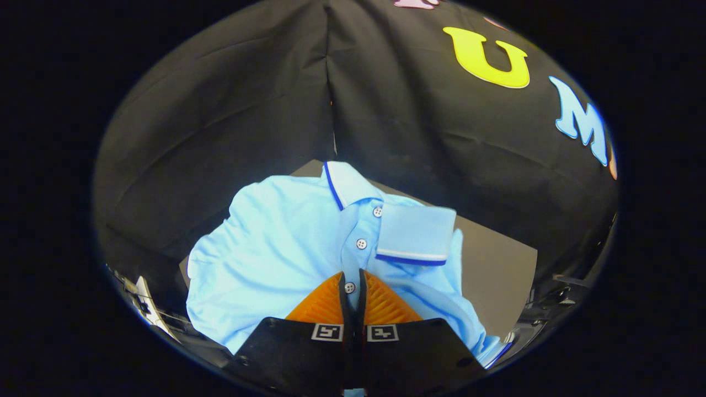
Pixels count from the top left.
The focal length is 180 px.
depth from camera for the light blue polo shirt at x=276, y=248
No need to be exact. Say it as you would aloud.
seventeen centimetres
Please give distance of the light blue polo shirt at x=276, y=248 from the point at x=491, y=170. No need to be exact. Say it as you would aloud.
seventy-two centimetres
From where the camera stands, is the point at x=270, y=119 or the point at x=237, y=286 closer?
the point at x=237, y=286
Of the point at x=327, y=99 and the point at x=394, y=284, which has the smaller depth?
the point at x=394, y=284
What's the range from the camera to the point at x=491, y=170? No need to be exact. Say it as you would aloud.
fifty-four centimetres
